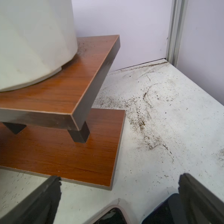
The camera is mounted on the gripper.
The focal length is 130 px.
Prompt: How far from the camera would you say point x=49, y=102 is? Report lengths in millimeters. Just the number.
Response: 92

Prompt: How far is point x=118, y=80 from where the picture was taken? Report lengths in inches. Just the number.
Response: 16.4

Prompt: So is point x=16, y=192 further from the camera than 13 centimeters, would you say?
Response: Yes

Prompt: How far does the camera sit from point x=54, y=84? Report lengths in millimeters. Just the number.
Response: 109

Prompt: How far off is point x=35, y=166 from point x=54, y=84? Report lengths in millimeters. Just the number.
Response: 186

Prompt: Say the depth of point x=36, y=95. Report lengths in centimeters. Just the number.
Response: 10.1

